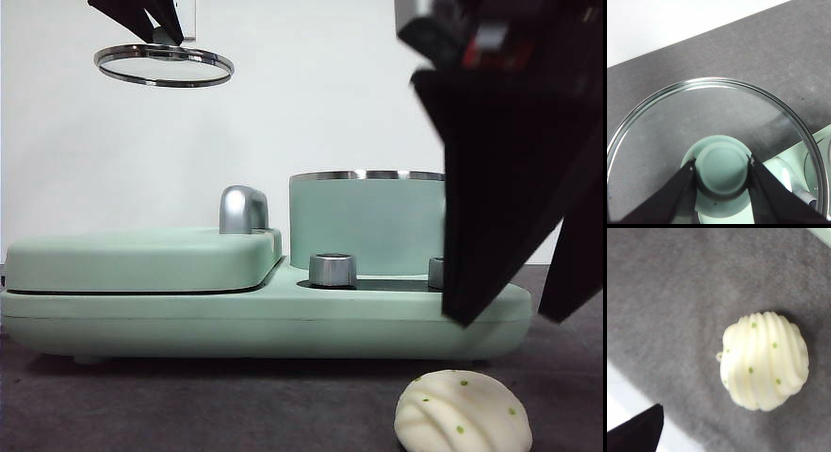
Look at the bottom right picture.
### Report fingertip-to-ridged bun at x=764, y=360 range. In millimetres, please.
about 39 millimeters

